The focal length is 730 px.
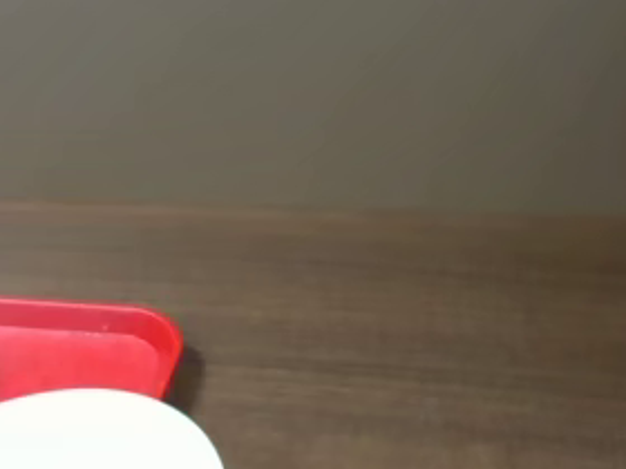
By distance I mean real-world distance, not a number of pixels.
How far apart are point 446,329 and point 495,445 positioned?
0.105 m

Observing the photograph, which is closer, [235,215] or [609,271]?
[609,271]

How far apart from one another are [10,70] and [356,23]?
29.1 centimetres

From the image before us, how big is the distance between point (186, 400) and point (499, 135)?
1.085 feet

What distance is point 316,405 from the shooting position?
0.398 meters

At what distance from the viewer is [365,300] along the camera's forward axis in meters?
0.495

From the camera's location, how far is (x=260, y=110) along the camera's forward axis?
58.9 centimetres

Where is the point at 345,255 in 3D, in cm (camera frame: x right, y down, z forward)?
(2.4, 1.6, 55.5)

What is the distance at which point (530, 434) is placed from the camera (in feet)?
1.241

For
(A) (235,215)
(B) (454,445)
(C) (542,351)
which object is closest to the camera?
(B) (454,445)

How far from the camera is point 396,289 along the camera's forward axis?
511mm

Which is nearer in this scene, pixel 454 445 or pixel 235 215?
pixel 454 445

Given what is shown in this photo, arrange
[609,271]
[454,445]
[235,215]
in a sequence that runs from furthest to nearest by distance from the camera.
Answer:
[235,215] > [609,271] > [454,445]

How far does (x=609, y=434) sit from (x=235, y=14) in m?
0.387

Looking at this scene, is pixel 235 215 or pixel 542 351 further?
pixel 235 215

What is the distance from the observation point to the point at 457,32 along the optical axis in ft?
1.798

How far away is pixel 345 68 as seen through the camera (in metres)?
0.568

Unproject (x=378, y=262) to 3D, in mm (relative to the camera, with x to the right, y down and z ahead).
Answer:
(48, 21, 544)

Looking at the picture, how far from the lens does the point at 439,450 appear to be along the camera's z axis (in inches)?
14.52

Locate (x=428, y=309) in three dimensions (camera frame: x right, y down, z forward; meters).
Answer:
(0.075, 0.049, 0.487)

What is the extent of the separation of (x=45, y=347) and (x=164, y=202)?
224mm

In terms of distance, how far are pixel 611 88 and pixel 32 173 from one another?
0.485 meters

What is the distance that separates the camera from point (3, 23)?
0.576 meters
